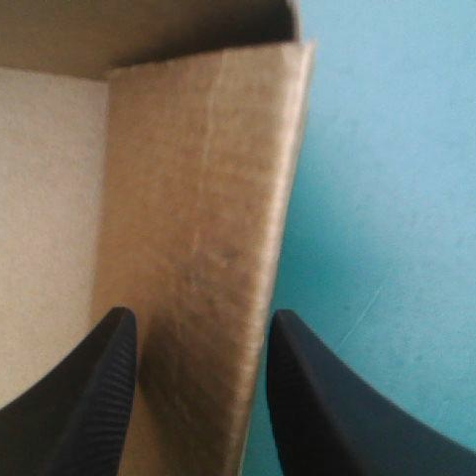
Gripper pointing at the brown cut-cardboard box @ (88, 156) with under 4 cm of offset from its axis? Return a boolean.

False

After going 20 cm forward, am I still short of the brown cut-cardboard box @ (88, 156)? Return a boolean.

False

